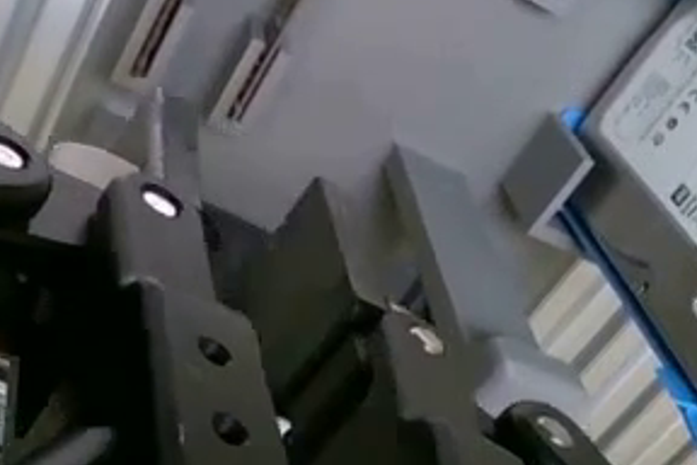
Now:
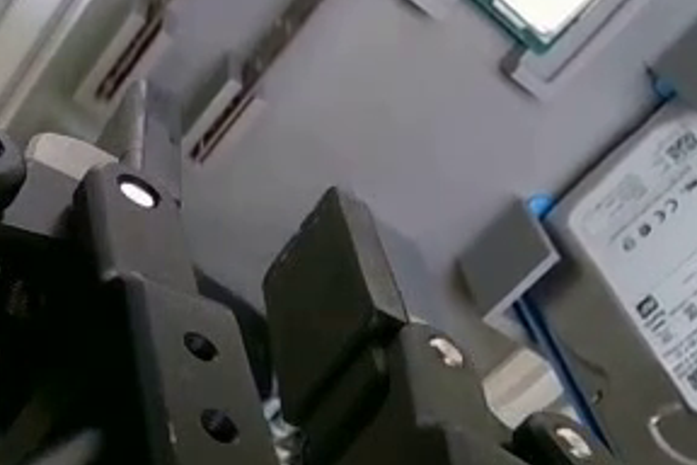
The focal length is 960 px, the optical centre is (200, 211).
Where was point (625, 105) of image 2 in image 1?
[641, 7]
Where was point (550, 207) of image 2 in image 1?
[583, 116]
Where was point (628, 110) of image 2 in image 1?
[644, 11]
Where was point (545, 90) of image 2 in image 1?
[559, 5]
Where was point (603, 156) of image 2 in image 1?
[629, 60]
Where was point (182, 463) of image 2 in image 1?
on the gripper
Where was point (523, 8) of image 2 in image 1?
out of view
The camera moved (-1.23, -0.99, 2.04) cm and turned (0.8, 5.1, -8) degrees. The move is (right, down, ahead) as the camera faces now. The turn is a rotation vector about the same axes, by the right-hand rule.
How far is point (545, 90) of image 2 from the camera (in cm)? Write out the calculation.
In image 1: (559, 5)
Lens distortion: small
Without the rotation = (559, 5) rotated by (-0.8, -5.1, 8) degrees = (487, 69)
Disparity in x = 487 - 545 = -58 px
Pixels from centre = 487 - 200 = 287 px
Depth = (focal length * move right - pixels from centre * move ahead) / disparity = (960 * (-1.23) - 287 * 2.04) / (-58) = (-1180.8 - 585.48) / (-58) = -1766.28 / (-58) = 30.5 cm
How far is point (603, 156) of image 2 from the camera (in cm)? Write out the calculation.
In image 1: (629, 60)
Lens distortion: small
Without the rotation = (629, 60) rotated by (-0.8, -5.1, 8) degrees = (545, 132)
Disparity in x = 545 - 603 = -58 px
Pixels from centre = 545 - 200 = 345 px
Depth = (focal length * move right - pixels from centre * move ahead) / disparity = (960 * (-1.23) - 345 * 2.04) / (-58) = (-1180.8 - 703.8) / (-58) = -1884.6 / (-58) = 32.5 cm
